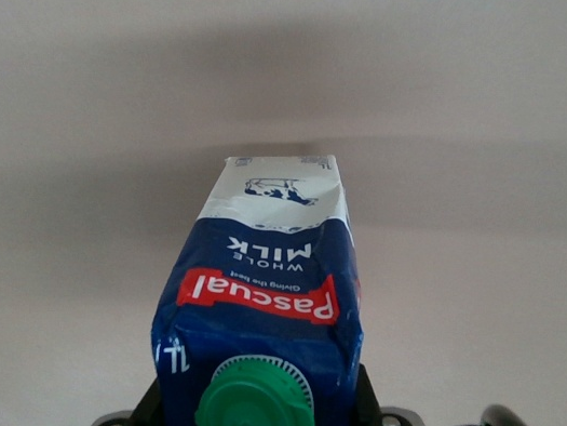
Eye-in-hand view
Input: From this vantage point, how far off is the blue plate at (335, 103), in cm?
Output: No blue plate in view, so I can't say.
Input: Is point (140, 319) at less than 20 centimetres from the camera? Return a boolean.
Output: False
